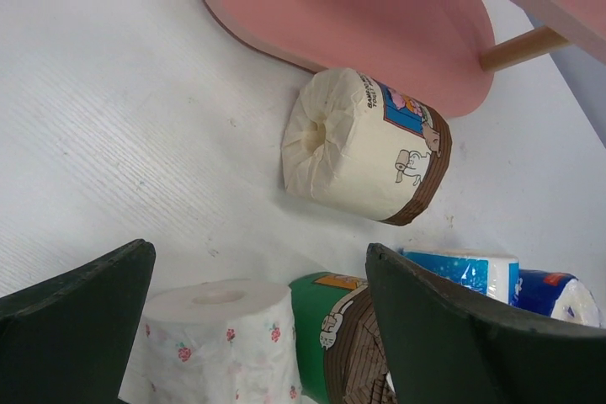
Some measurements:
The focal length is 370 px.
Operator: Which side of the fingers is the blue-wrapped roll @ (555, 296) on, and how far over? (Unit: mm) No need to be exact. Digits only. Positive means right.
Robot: 298
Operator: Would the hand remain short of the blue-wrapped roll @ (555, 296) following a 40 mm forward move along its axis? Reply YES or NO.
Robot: YES.
